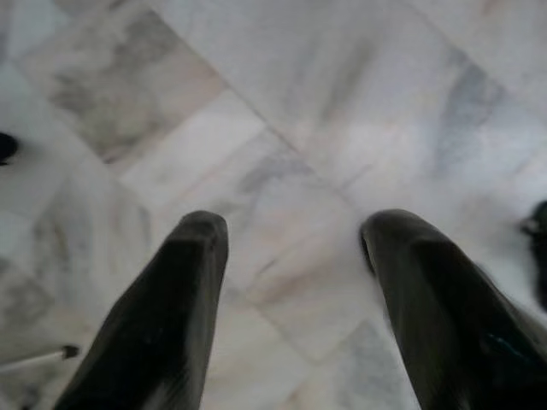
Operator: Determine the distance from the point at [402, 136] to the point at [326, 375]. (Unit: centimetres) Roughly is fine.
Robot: 48
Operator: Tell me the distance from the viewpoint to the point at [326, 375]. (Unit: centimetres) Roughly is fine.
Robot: 67
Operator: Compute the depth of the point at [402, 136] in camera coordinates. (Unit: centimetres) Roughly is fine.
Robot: 63
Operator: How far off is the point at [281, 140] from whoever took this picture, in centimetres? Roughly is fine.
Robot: 67
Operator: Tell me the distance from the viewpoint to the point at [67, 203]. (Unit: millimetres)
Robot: 834
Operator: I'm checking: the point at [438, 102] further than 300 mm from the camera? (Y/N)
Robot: Y.
